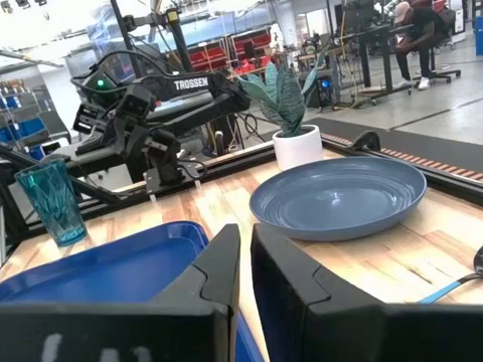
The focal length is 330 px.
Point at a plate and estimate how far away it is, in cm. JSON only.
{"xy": [334, 200], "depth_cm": 53.8}
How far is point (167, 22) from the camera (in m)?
1.68
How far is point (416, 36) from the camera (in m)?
4.74
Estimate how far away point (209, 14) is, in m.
4.32
